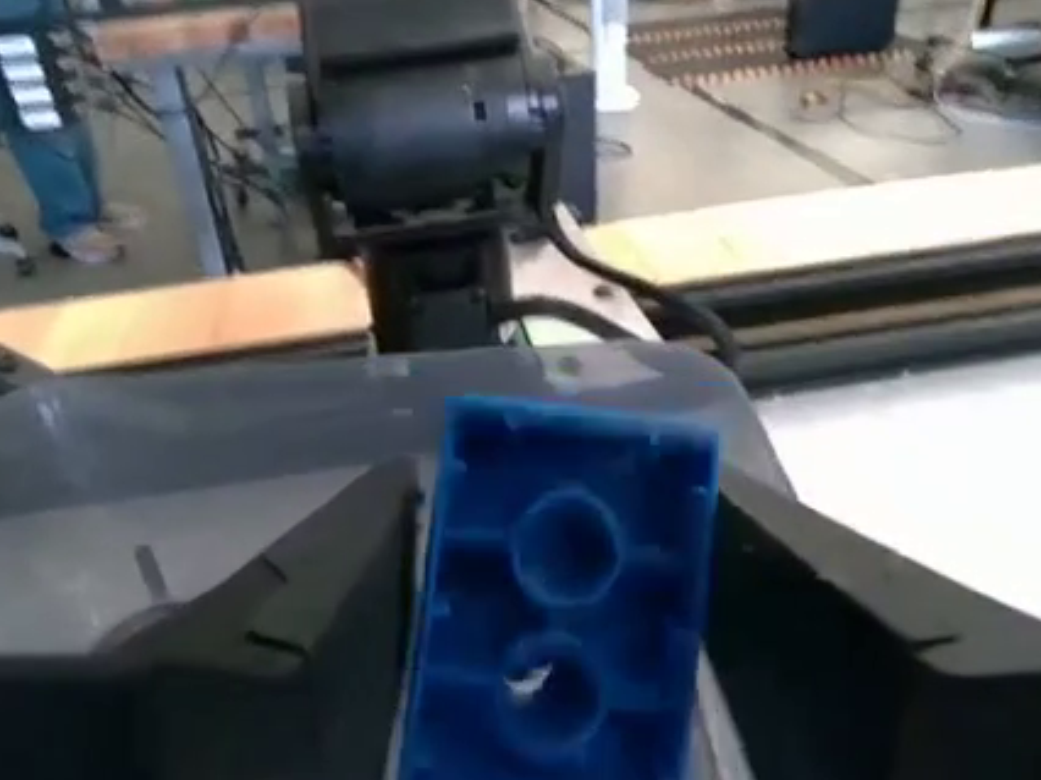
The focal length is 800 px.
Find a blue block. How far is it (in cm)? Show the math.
Location: (555, 592)
Endpoints: (427, 598), (703, 631)
Span in the image = √((703 − 427)² + (631 − 598)²) = 278 px
True span ≈ 3.0 cm
Depth = focal length × true span ÷ span in the image = 800 × 3.0 ÷ 278 = 8.6 cm
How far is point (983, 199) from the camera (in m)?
0.431
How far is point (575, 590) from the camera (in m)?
0.087
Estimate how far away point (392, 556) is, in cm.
8.4
